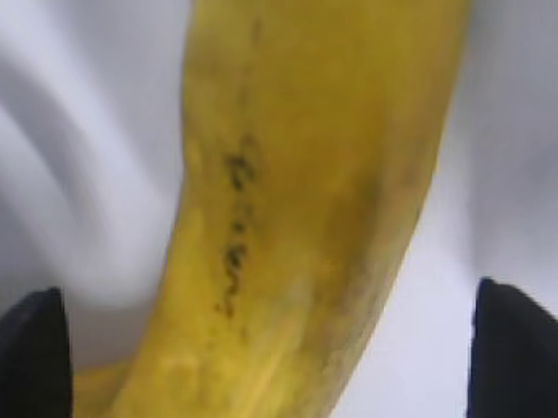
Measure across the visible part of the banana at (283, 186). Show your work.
True span ≈ 3.6 cm
Edge pixels: (183, 160), (416, 221)
Span in the image = √((416 − 183)² + (221 − 160)²) = 241 px
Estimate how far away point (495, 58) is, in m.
0.123
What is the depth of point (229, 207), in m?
0.116
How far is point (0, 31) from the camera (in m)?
0.162
